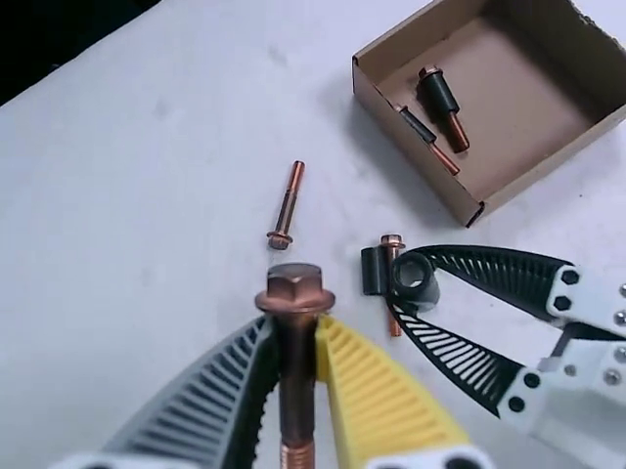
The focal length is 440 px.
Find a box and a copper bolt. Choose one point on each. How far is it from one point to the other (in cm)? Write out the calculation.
Box: pixel (535, 75), depth ≈ 36.3 cm
Copper bolt: pixel (279, 239), depth ≈ 33.4 cm
Offset across the image ≈ 24.8 cm
Depth offset = 36.3 - 33.4 = 2.9 cm
Total distance = sqrt(offset across the image^2 + depth offset^2) = sqrt(24.8^2 + 2.9^2) = 25.0 cm
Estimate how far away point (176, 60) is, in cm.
39.9
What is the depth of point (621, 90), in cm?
32.6
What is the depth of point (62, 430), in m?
0.324
